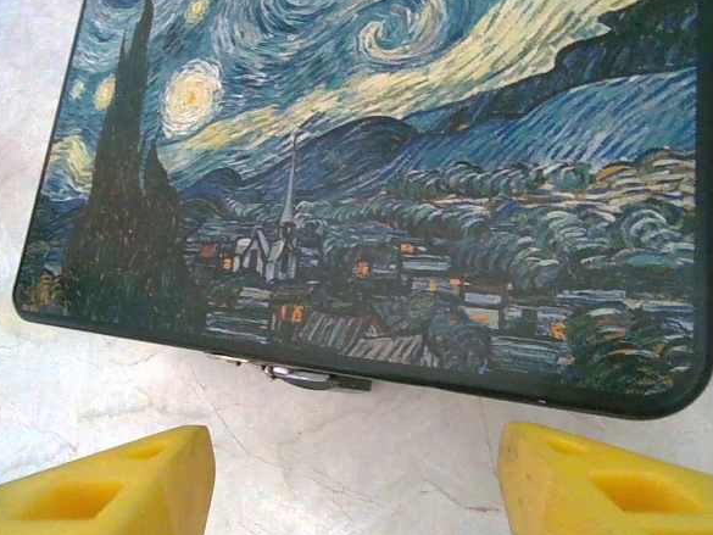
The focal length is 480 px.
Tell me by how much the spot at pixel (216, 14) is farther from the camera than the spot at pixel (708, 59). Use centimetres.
Approx. 7.5cm
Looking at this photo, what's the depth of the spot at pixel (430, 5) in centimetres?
Approx. 13.6cm
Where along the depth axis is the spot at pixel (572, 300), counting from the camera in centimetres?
Approx. 10.5cm
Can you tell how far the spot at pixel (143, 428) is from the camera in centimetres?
Approx. 26.8cm
